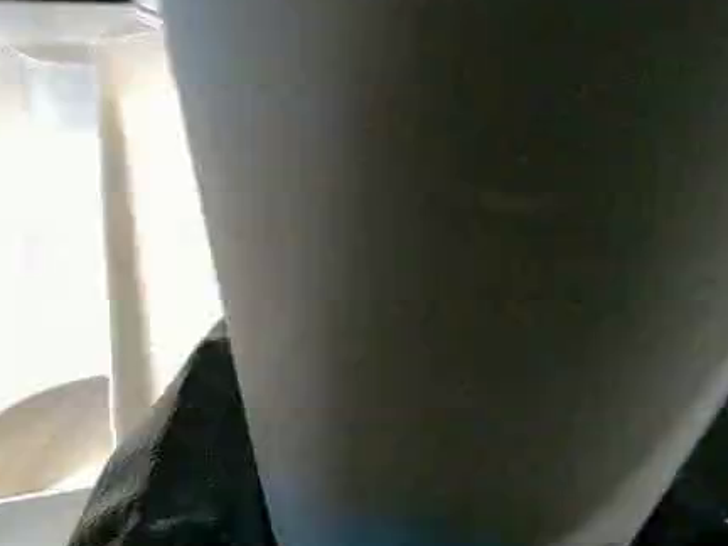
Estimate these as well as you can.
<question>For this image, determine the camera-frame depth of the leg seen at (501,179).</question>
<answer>4.4 centimetres</answer>
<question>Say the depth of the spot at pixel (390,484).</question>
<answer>6.5 centimetres</answer>
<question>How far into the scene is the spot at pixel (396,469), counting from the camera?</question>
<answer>6.3 centimetres</answer>
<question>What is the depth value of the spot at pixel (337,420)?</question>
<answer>6.2 centimetres</answer>
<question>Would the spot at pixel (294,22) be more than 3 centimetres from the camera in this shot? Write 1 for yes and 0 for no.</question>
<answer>1</answer>
